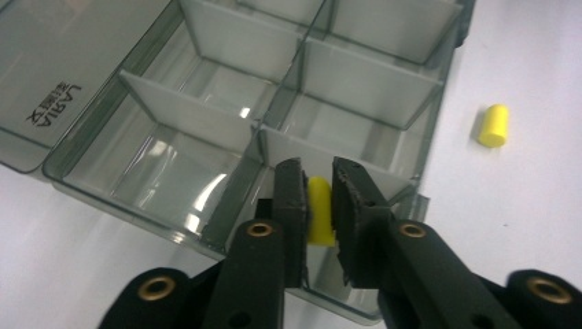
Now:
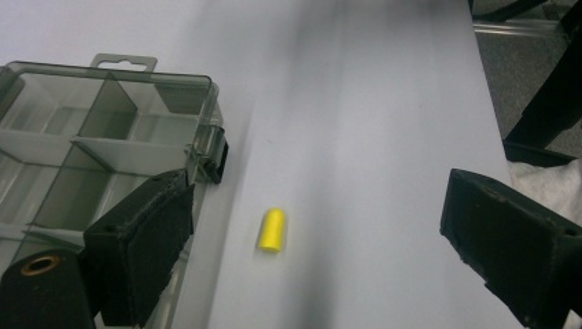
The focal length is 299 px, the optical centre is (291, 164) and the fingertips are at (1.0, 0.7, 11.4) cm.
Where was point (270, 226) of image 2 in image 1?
[497, 117]
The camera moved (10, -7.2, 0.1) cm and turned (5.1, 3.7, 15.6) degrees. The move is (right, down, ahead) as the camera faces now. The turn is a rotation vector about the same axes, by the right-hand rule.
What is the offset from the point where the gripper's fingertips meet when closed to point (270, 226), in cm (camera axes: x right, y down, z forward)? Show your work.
Match in image 1: (497, 117)
Lens distortion: small
Without the rotation = (497, 117) rotated by (-5.1, -3.7, -15.6) degrees = (451, 97)
Disparity in x = 451 - 270 = 181 px
Pixels from centre = 451 - 291 = 160 px
Depth = (focal length * move right - pixels from centre * move ahead) / disparity = (299 * 10 - 160 * 0.1) / 181 = (2990 - 16) / 181 = 2974 / 181 = 16.4 cm
Right of the camera = (x - centre x) * depth / focal length = (270 - 291) * 16.4 / 299 = -1.2 cm
Down from the camera = (y - centre y) * depth / focal length = (226 - 164) * 16.4 / 299 = 3.4 cm
Offset = (right, down, depth) - fingertips = (-1.2, 3.4, 16.4) - (1.0, 0.7, 11.4) = (-2.2, 2.7, 5.0) cm
Would closing now pinch that exact spot? no
